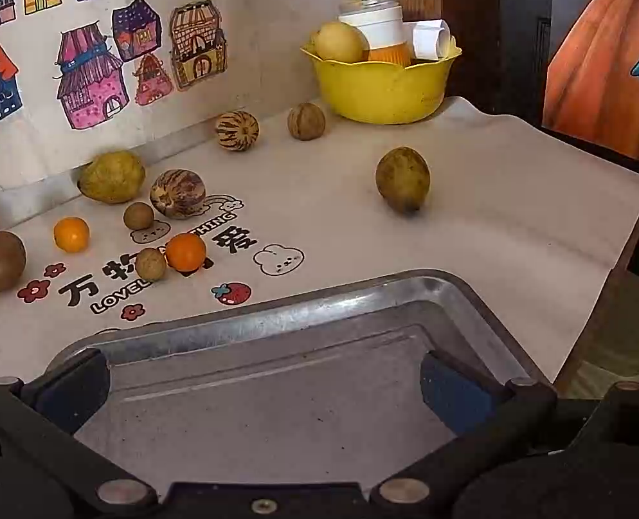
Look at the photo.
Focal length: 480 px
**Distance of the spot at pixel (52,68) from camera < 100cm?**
yes

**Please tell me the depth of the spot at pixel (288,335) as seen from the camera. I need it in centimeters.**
around 33.0cm

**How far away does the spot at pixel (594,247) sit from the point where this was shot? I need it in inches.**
around 15.6in

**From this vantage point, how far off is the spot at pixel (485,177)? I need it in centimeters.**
around 50.1cm

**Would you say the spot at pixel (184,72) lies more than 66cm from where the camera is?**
no

